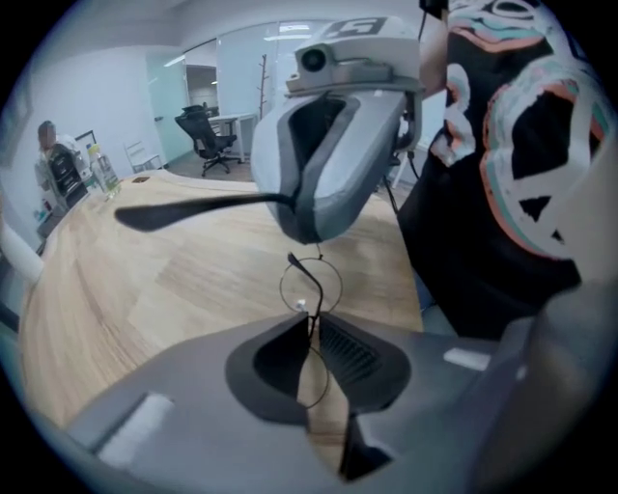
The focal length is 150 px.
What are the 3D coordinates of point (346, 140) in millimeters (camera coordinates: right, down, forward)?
(17, -51, 64)

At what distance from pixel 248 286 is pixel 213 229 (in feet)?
0.331

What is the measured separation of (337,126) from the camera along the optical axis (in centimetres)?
7.0

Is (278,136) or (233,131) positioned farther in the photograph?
(233,131)

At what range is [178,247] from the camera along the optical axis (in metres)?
0.148

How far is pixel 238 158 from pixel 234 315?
301.4 centimetres

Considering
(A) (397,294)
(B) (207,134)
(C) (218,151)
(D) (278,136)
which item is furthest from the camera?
(C) (218,151)

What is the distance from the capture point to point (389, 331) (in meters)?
0.051

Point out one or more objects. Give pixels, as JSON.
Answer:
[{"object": "wooden worktop", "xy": [145, 290]}]

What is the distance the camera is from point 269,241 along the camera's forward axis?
171 mm

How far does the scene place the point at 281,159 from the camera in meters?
0.068

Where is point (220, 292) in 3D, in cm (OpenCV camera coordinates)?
(-8.8, 4.9, 12.4)

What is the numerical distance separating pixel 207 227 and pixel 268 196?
0.170 metres

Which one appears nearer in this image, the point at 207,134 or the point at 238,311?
the point at 238,311

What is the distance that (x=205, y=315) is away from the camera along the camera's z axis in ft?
0.351

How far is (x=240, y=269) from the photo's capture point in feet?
0.468

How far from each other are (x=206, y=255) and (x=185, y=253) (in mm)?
30

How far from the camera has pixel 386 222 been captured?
0.225 meters
